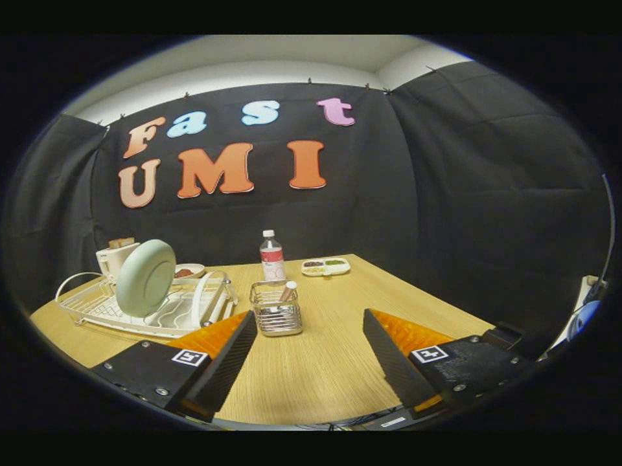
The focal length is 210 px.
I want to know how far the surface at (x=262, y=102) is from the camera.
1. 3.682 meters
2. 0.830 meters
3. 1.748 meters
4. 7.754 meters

2

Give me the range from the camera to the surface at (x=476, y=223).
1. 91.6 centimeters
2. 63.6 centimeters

2

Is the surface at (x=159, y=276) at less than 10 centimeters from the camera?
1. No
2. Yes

1

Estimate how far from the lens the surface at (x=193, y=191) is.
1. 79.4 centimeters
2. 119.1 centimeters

1

